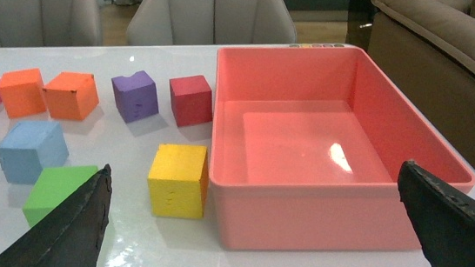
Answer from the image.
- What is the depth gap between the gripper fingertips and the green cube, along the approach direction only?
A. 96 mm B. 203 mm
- B
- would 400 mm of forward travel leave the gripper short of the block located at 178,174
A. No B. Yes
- A
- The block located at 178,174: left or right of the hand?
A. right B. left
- B
